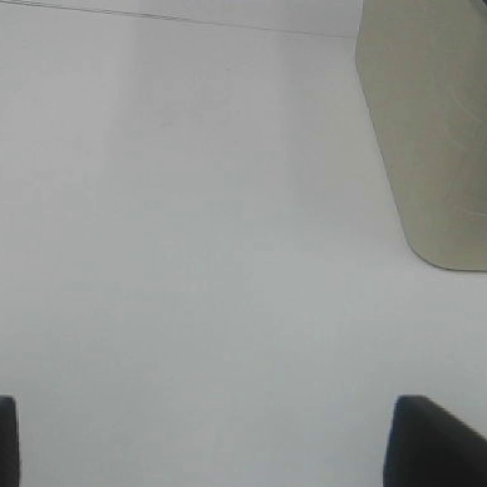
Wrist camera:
What three-part shift, in the hand's frame, reaches the beige box located at [486, 90]? -> 167 mm right, then 44 mm up, then 270 mm forward.
